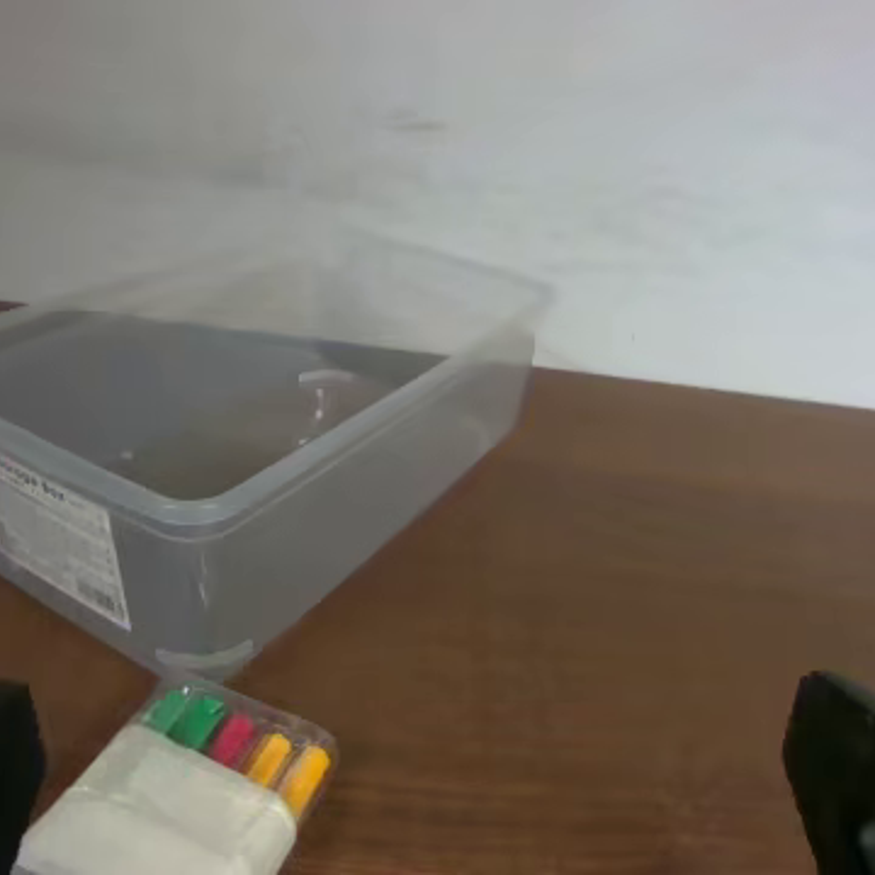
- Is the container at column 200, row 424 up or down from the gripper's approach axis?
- Down.
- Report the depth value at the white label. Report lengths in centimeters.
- 29.3 centimetres.
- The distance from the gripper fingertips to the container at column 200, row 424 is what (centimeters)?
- 42.3 centimetres.
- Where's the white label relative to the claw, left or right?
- Left.
